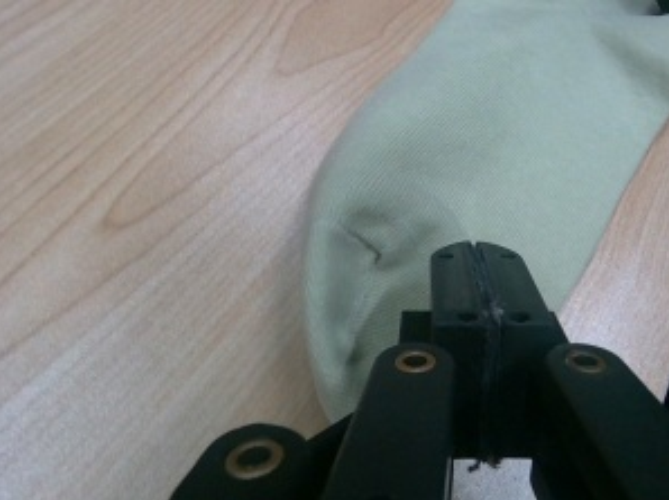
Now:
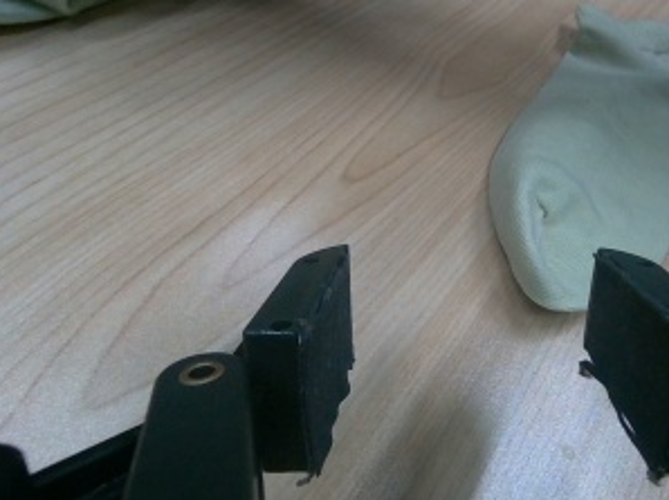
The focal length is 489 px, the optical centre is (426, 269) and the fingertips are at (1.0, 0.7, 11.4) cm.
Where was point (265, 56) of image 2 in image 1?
[7, 29]
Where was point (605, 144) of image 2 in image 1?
[494, 127]
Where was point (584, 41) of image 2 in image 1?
out of view
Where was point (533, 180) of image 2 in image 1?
[343, 215]
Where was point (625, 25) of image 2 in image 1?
out of view
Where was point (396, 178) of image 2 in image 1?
[187, 215]
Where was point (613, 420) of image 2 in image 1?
out of view
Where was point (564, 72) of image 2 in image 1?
[455, 15]
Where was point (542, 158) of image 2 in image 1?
[368, 173]
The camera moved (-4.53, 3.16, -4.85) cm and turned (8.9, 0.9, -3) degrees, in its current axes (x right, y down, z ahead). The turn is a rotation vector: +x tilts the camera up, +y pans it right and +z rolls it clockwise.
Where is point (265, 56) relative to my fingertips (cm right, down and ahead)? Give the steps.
Same point in image 1: (7, 29)
Lens distortion: small
Without the rotation = (7, 29) rotated by (-8.9, -0.9, 3) degrees = (32, 95)
Parallax in x = 32 - 265 = -233 px
Pixels from centre = 32 - 426 = -394 px
Depth = (focal length * move right - pixels from centre * move ahead) / parallax = (489 * (-4.53) - (-394) * (-4.85)) / (-233) = (-2215.17 - 1910.9) / (-233) = -4126.07 / (-233) = 17.7 cm
Right of the camera = (x - centre x) * depth / focal length = (265 - 426) * 17.7 / 489 = -5.8 cm
Down from the camera = (y - centre y) * depth / focal length = (56 - 269) * 17.7 / 489 = -7.7 cm
From the fingertips = (right, down, depth) - fingertips = (-5.8, -7.7, 17.7) - (1.0, 0.7, 11.4) = (-6.8, -8.4, 6.3) cm
Between the fingers? no
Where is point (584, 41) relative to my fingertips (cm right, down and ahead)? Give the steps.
Same point in image 1: out of view, so can't triangulate
Depth ~ 21.8 cm
Right of the camera = (x - centre x) * depth / focal length = (584 - 426) * 21.8 / 489 = 7.0 cm
Down from the camera = (y - centre y) * depth / focal length = (41 - 269) * 21.8 / 489 = -10.2 cm
From the fingertips = (right, down, depth) - fingertips = (7.0, -10.2, 21.8) - (1.0, 0.7, 11.4) = (6.0, -10.9, 10.4) cm
Between the fingers? no
